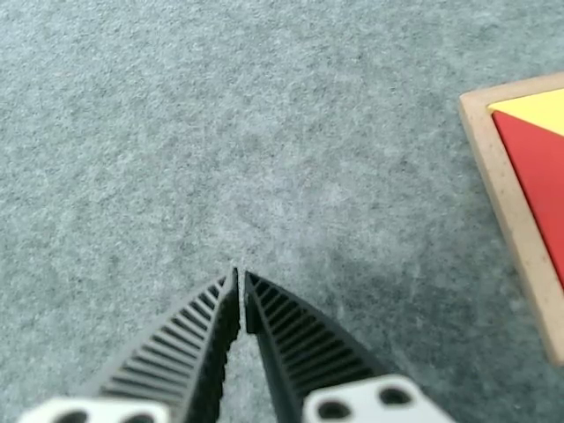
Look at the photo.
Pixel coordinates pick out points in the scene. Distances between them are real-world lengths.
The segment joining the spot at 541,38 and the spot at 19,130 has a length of 10.1 in.
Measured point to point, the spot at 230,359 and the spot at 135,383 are 2.9 in apart.
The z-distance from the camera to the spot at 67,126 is 8.3 in.
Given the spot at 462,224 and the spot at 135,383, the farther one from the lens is the spot at 462,224.
